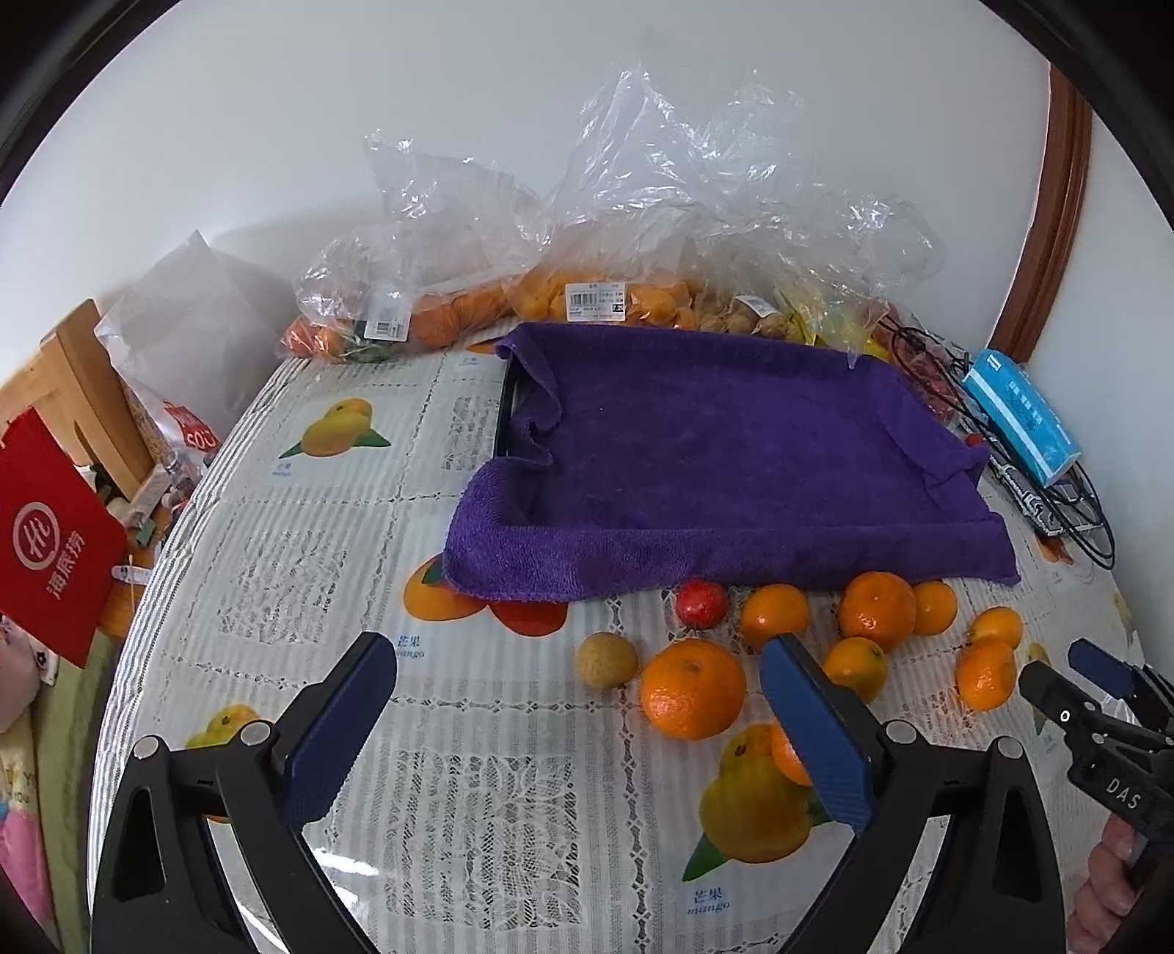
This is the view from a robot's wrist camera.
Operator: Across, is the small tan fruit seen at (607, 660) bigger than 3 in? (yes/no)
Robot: No
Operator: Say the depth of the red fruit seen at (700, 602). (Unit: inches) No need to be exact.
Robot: 8 in
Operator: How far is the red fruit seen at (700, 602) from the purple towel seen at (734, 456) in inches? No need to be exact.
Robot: 5 in
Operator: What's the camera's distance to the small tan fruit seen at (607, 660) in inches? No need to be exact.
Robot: 7 in
